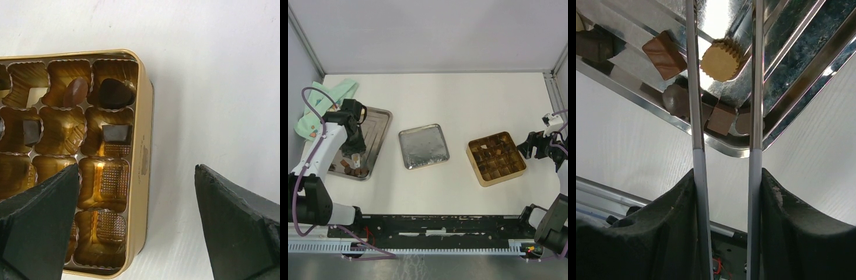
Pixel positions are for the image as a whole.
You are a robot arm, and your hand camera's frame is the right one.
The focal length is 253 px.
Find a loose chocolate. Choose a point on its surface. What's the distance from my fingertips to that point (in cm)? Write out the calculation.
Where the fingertips would meet: pixel (729, 172), depth ≈ 14.9 cm
Loose chocolate: pixel (665, 54), depth ≈ 20.1 cm
Forward = object depth - fingertip depth = 20.1 - 14.9 = 5.2 cm
Right of the fingertips ≈ -5.2 cm
Down from the fingertips ≈ -8.7 cm
Distance = √(forward² + right² + down²) = √(5.2² + (-5.2)² + (-8.7)²) = 11.4 cm
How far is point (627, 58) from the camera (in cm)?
22.4
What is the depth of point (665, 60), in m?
0.203
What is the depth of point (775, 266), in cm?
8.2
